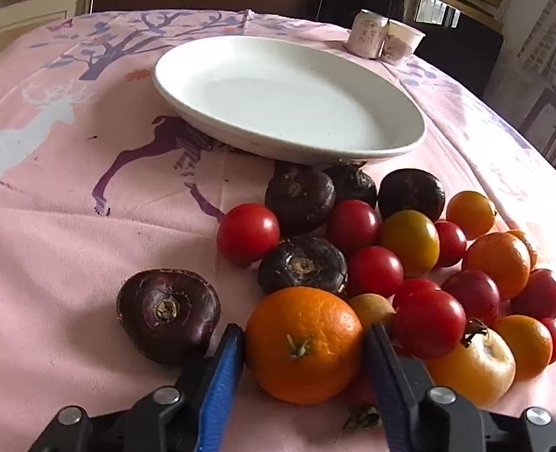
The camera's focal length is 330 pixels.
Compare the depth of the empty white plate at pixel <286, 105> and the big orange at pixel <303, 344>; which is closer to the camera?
the big orange

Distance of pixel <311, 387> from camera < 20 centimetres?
yep

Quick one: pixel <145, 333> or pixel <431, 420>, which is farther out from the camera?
pixel <145, 333>

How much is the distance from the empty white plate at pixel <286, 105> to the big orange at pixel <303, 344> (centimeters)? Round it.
26 centimetres

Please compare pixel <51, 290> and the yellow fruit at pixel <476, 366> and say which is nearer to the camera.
the yellow fruit at pixel <476, 366>

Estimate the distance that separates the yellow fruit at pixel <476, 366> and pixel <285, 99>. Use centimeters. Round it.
29 centimetres

